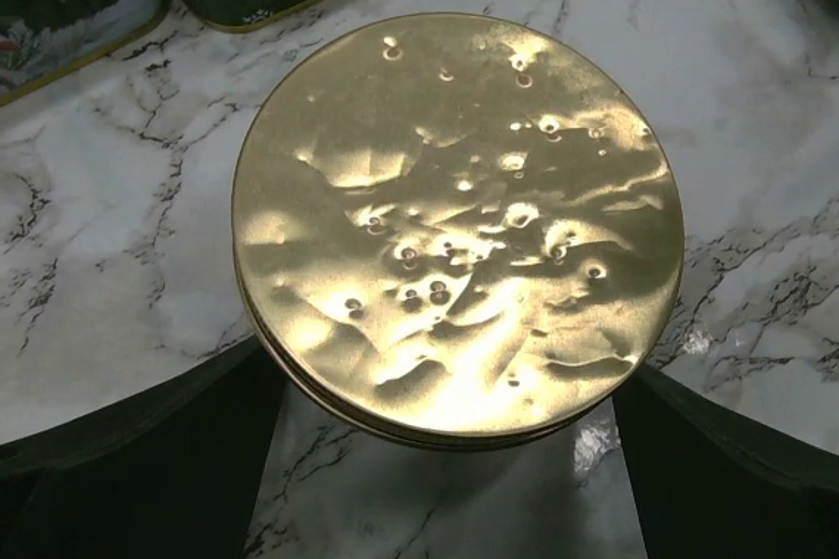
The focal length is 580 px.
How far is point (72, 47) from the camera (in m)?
0.154
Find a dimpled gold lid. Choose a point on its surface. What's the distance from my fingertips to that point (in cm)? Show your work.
Where the fingertips would meet: at (450, 372), depth ≈ 14.9 cm
Dimpled gold lid: at (457, 227), depth ≈ 9.9 cm
Forward = object depth - fingertip depth = 9.9 - 14.9 = -5.0 cm
Right of the fingertips ≈ 0.3 cm
Down from the fingertips ≈ -3.1 cm
Total distance = √(forward² + right² + down²) = √((-5.0)² + 0.3² + (-3.1)²) = 5.9 cm
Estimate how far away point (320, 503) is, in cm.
14.6
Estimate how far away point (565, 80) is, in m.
0.112
